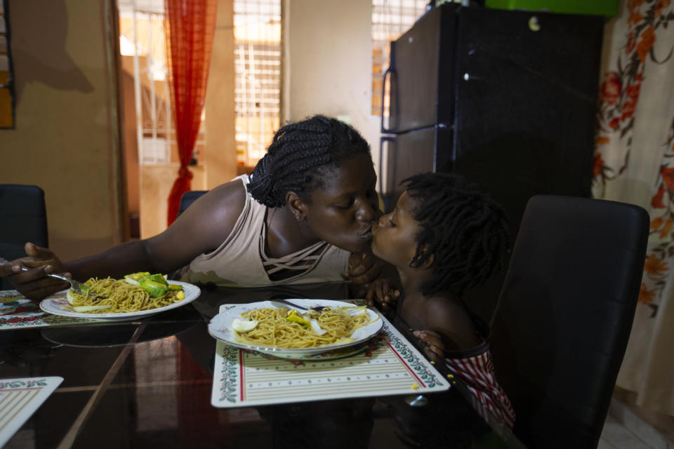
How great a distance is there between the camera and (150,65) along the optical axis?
5020 mm

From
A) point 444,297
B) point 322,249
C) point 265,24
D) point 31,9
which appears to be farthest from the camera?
point 265,24

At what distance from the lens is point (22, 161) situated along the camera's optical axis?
3166mm

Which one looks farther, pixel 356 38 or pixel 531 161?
pixel 356 38

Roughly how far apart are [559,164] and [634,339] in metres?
0.96

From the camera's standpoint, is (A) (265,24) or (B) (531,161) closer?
(B) (531,161)

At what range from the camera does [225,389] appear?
0.65 metres

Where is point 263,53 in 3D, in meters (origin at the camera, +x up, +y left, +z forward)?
(2.40, 1.03, 6.43)

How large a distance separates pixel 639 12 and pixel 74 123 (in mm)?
3482

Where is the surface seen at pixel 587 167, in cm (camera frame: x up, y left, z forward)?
(32, -139, 254)

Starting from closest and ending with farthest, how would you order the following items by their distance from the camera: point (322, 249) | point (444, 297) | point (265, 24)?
1. point (444, 297)
2. point (322, 249)
3. point (265, 24)

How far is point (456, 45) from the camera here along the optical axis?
2.40m

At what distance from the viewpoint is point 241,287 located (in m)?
1.41

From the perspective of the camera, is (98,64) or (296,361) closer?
(296,361)

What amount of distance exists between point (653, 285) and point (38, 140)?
377 cm

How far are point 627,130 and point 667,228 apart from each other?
0.57m

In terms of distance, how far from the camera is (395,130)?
3.11m

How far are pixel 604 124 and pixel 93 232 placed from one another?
3377 millimetres

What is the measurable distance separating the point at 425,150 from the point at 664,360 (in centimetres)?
150

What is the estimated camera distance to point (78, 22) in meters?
3.14

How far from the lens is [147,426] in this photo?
1.89 feet

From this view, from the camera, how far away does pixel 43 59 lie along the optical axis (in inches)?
123

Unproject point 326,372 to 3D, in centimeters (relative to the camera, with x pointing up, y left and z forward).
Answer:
(-23, 2, 71)
